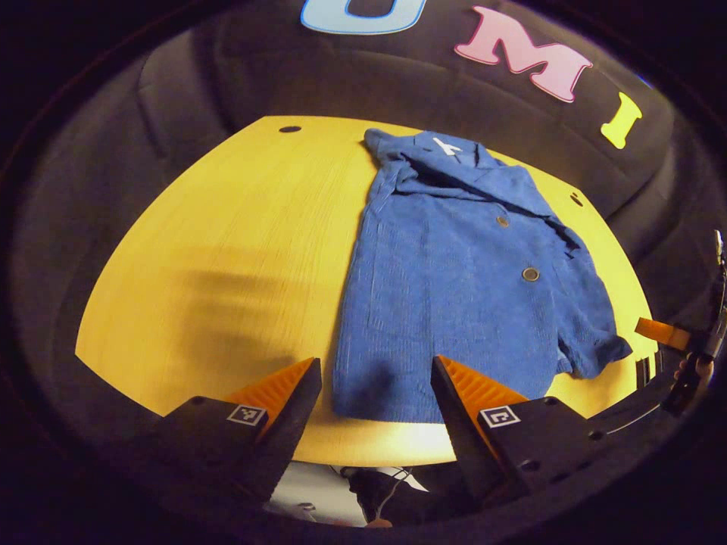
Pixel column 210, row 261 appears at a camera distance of 9.5 inches.
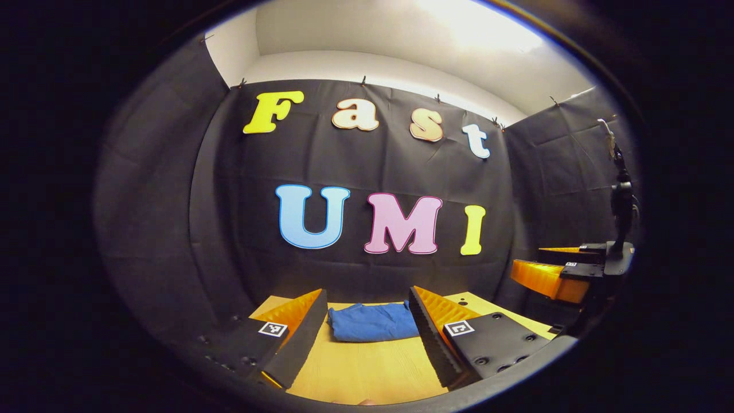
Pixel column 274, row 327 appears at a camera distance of 2.7 inches.
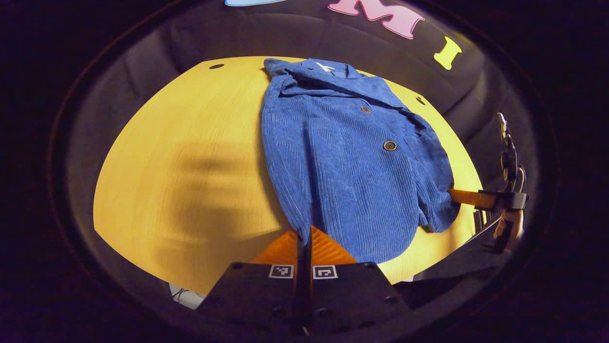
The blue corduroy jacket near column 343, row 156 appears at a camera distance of 8.1 inches.
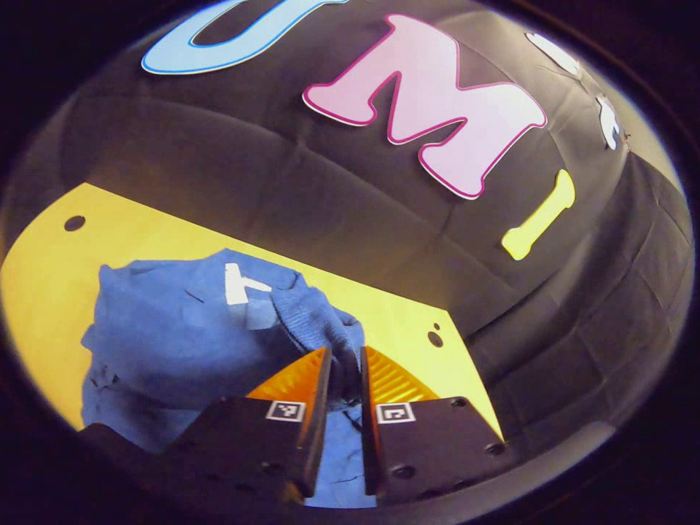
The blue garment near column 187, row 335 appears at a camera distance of 9.4 inches.
